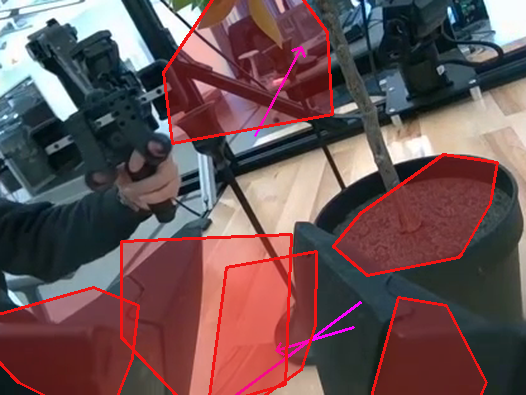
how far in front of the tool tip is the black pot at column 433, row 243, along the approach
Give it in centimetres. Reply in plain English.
About 11.0 cm, forward only.

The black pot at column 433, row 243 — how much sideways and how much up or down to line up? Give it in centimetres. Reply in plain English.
Move 11.7 cm to the right and 6.7 cm down to align with the black pot at column 433, row 243.

